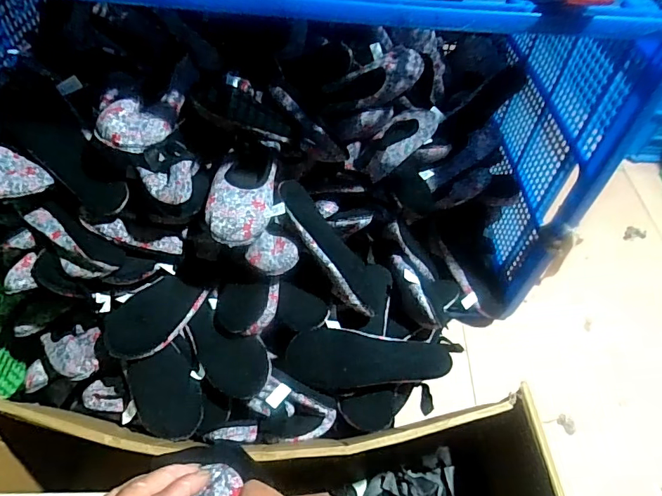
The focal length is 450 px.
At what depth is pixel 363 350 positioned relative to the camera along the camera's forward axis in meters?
0.705

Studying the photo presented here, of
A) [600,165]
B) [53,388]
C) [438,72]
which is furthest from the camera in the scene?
[438,72]

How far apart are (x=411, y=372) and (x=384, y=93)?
554mm

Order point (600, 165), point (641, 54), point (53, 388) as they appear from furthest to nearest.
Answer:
point (53, 388)
point (600, 165)
point (641, 54)

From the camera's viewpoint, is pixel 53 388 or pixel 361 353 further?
pixel 53 388

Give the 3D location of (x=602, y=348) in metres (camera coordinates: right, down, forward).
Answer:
(0.610, 0.226, 1.011)

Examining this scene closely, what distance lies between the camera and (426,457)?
71.9cm

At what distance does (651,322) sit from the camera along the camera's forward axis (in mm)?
1108

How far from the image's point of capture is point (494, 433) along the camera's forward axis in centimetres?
70.8

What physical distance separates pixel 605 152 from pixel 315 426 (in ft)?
2.027

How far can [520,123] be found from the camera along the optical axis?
0.994 meters

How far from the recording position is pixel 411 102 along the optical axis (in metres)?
1.014

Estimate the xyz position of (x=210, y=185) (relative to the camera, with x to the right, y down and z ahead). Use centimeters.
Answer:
(-19.1, -9.9, 71.5)

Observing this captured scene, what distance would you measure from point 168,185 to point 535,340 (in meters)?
0.852

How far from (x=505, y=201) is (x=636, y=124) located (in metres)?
0.383

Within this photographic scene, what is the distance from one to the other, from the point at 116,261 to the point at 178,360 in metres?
0.180

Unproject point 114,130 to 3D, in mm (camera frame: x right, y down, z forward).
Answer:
(-290, -158, 603)

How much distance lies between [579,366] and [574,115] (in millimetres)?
536

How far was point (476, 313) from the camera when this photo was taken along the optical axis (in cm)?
100.4

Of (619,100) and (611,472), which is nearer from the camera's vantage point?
(619,100)

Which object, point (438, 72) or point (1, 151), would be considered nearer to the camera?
point (1, 151)

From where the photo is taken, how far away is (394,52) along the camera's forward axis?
0.940 meters

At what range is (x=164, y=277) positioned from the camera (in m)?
0.751
